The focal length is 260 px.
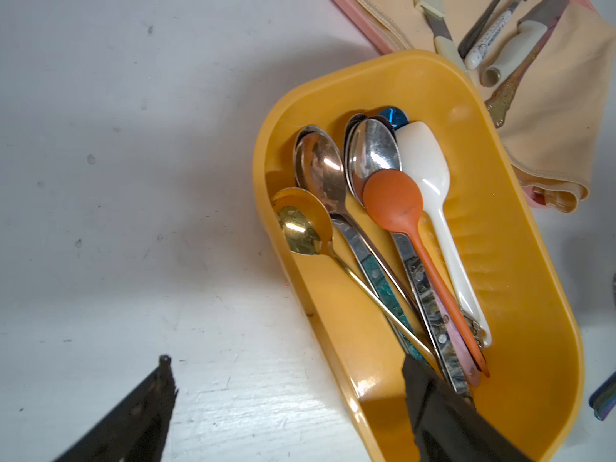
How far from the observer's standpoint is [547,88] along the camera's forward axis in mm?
300

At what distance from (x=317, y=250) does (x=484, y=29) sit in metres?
0.29

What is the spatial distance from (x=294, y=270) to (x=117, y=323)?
0.12 metres

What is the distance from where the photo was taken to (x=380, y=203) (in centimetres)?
18.9

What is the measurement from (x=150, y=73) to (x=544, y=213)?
38.9 centimetres

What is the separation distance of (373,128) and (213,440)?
0.22 metres

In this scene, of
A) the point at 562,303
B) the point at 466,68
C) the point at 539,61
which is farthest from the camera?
the point at 539,61

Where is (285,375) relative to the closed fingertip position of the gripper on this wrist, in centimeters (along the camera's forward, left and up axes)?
(8.7, 0.9, -4.6)

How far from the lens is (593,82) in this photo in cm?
30.1

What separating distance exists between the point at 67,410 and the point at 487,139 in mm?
298

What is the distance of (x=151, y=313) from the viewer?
15.6 cm

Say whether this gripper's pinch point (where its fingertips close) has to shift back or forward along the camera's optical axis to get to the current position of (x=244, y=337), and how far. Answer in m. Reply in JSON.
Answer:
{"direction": "forward", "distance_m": 0.079}

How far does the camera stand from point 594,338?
0.31 m

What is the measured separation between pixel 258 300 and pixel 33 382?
0.427 ft

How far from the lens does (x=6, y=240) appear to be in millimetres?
132

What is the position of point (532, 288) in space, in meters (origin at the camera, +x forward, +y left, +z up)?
(0.196, -0.158, -0.038)

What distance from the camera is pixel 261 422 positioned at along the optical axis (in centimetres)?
17.5

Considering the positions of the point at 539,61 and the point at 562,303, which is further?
the point at 539,61

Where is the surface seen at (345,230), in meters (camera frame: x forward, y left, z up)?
(0.194, -0.027, 0.001)

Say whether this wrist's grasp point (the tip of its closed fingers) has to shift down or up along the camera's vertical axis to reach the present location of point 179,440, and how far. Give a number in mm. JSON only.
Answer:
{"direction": "down", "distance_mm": 73}

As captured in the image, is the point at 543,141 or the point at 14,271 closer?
the point at 14,271

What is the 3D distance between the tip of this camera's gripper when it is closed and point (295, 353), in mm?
97

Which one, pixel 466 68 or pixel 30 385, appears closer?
pixel 30 385

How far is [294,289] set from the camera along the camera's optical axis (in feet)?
0.41

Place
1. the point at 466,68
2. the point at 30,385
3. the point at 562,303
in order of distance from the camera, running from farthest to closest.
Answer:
the point at 466,68 → the point at 562,303 → the point at 30,385

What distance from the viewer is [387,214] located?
189 mm

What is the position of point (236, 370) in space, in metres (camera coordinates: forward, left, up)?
(0.171, 0.048, -0.087)
